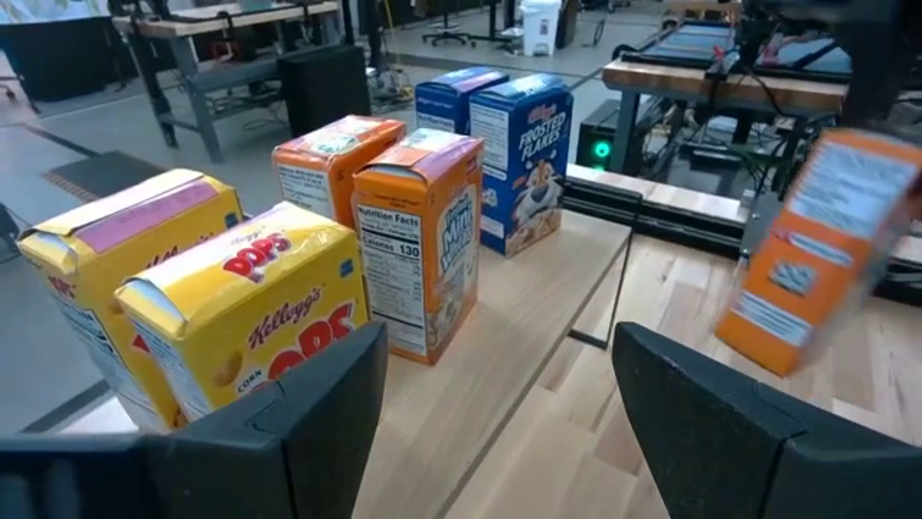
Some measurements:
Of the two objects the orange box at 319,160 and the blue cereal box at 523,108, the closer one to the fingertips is the orange box.
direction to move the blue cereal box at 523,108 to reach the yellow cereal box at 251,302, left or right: left
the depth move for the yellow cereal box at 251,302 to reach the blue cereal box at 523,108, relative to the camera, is farther
